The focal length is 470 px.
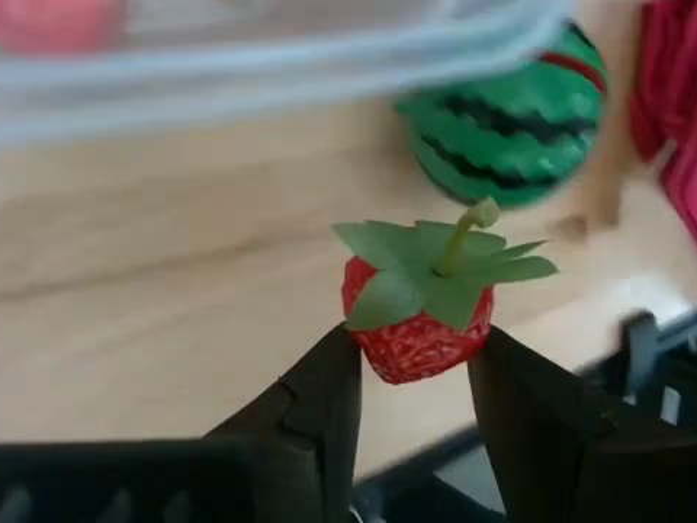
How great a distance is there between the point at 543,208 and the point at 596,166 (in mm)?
38

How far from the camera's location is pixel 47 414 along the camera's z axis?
0.139 metres

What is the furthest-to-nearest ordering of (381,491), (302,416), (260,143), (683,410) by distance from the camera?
(683,410) → (381,491) → (260,143) → (302,416)

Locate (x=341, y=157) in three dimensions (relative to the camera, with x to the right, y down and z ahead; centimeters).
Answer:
(-0.2, -3.5, 16.1)

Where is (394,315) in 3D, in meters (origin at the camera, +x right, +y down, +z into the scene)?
(0.008, 0.010, 0.082)

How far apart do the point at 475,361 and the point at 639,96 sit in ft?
0.609

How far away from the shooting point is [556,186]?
0.450ft

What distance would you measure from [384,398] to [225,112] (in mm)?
126

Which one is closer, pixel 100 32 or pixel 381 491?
pixel 100 32

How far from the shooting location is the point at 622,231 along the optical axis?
0.243 m

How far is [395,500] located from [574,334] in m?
0.127

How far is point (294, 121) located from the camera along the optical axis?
15.0 centimetres

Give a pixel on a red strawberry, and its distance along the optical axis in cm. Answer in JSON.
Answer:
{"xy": [421, 320], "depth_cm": 8.2}

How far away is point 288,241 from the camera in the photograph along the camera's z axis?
159 mm

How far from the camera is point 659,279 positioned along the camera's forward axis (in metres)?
0.273

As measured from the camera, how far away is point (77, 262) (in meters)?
0.133

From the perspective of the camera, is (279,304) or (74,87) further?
(279,304)

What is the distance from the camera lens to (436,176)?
5.58 inches
